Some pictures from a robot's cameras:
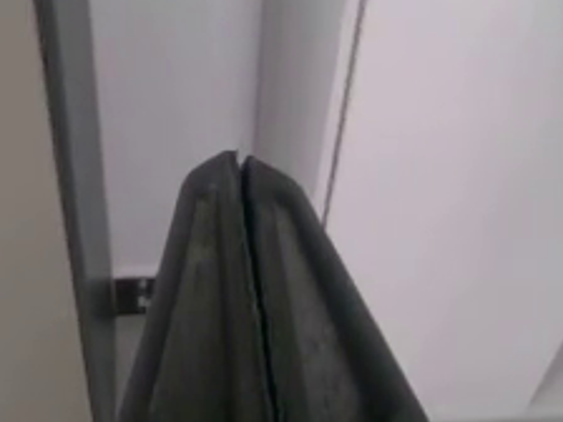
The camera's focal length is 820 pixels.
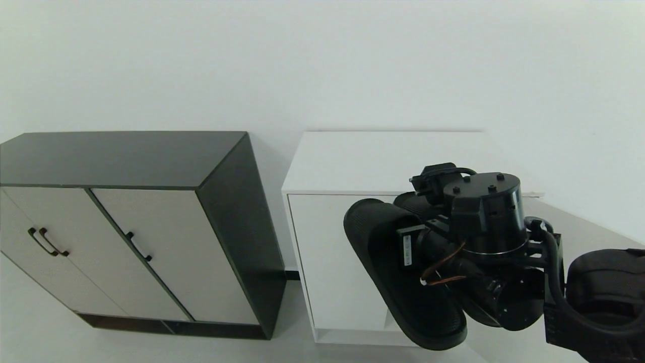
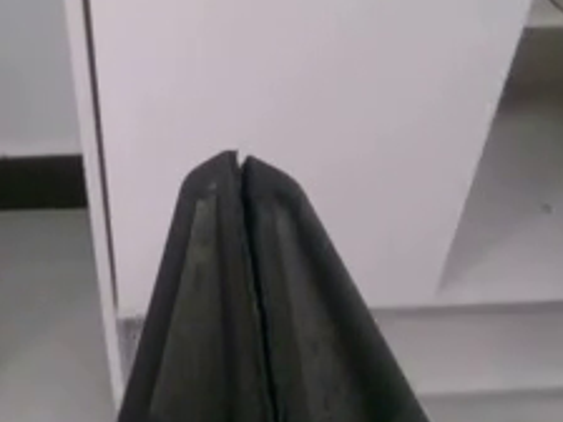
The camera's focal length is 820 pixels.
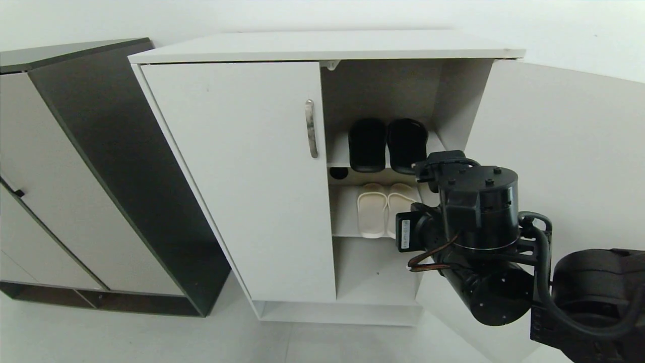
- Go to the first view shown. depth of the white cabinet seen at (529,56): 56.7 cm
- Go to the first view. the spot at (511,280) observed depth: 73.5 cm
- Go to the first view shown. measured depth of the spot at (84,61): 69.4 cm
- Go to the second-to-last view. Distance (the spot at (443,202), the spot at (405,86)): 11.0 cm
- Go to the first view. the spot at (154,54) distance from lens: 85.7 cm
